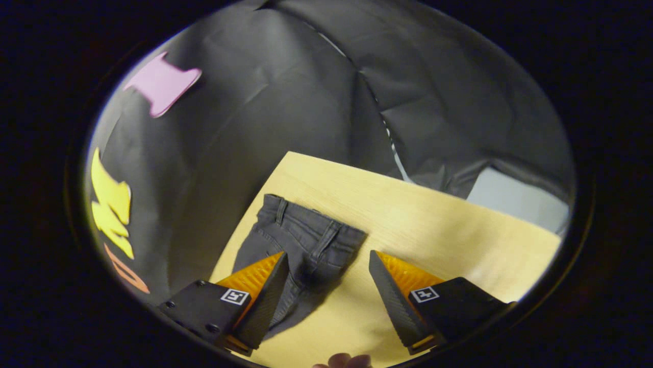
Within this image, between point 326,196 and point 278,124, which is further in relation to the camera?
point 278,124

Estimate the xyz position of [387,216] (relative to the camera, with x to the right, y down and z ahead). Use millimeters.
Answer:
(65, 35, 167)

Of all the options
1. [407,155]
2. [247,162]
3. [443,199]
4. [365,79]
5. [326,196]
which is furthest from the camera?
[407,155]

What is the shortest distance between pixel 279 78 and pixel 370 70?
0.330 m

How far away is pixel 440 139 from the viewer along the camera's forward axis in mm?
619

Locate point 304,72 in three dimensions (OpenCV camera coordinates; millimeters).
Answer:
(-61, -353, 336)

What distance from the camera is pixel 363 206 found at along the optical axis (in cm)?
19.5

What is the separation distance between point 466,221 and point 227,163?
433 mm

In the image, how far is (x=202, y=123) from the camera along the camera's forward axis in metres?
0.255

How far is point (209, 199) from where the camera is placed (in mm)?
322

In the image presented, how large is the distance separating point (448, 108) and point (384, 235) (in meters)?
0.702

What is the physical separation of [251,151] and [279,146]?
0.072 metres

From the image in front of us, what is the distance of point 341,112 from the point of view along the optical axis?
1.484 ft

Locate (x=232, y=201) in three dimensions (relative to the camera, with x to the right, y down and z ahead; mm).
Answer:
(-237, 37, 362)

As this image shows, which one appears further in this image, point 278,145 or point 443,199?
point 278,145

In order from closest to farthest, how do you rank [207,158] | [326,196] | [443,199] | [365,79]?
[443,199] < [326,196] < [207,158] < [365,79]

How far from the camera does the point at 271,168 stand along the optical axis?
15.75 inches

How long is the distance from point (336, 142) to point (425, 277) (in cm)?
46.6

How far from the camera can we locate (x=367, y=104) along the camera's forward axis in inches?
19.41

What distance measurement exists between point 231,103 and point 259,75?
0.349 ft

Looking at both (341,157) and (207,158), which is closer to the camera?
(207,158)

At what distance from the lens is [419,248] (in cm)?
12.9

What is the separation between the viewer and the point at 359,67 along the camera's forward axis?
405 millimetres
